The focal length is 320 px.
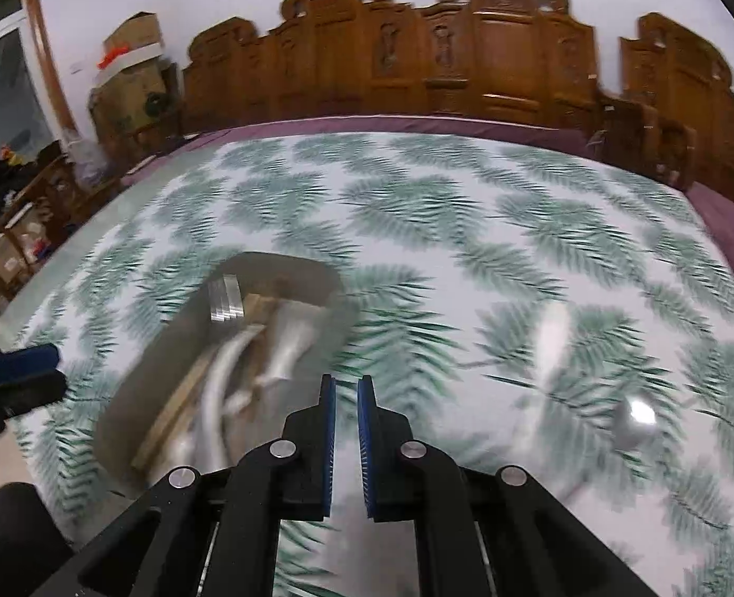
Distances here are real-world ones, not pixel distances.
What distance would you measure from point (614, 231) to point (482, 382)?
0.983 feet

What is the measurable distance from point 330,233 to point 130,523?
1.136ft

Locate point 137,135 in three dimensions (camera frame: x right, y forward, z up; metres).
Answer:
(-1.263, 1.307, 0.935)

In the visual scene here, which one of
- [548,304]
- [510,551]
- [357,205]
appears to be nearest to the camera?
[510,551]

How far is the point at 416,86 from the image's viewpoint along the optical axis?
105.7cm

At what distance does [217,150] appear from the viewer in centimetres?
75.1

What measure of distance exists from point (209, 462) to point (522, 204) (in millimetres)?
433

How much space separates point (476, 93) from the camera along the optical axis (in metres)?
0.98

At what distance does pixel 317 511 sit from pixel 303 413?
0.04 m

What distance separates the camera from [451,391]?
0.21 m

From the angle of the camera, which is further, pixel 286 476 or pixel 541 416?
pixel 541 416

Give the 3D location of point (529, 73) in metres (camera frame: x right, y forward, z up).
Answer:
(0.607, 0.855, 0.814)

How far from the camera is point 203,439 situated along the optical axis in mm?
199

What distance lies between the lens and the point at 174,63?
138.4cm

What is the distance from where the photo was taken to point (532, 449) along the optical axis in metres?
0.17

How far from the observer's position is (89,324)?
1.027 ft

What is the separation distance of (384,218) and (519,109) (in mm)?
990

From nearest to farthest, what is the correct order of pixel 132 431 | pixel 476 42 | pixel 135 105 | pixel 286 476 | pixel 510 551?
pixel 510 551 → pixel 286 476 → pixel 132 431 → pixel 476 42 → pixel 135 105

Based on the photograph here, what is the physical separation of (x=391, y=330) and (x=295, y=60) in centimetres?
147.4

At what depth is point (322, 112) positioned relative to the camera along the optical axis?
1.26 meters

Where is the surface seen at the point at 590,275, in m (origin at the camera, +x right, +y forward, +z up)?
(0.230, 0.274, 0.025)

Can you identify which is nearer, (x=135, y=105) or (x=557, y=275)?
(x=557, y=275)

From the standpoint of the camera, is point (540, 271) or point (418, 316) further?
point (540, 271)
